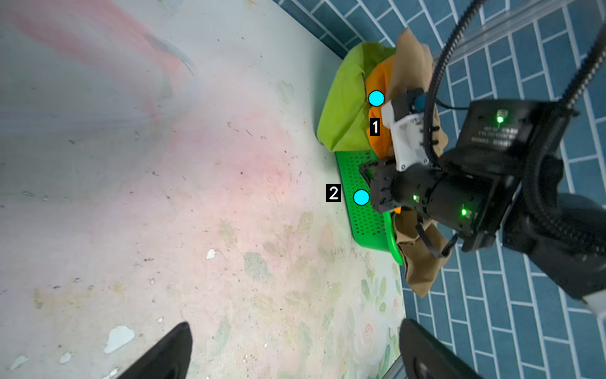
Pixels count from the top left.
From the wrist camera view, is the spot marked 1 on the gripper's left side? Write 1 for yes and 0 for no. 0
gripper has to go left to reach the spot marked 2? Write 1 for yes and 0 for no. 0
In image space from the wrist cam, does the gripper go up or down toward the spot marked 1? up
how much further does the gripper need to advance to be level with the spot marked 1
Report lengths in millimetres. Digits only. 303
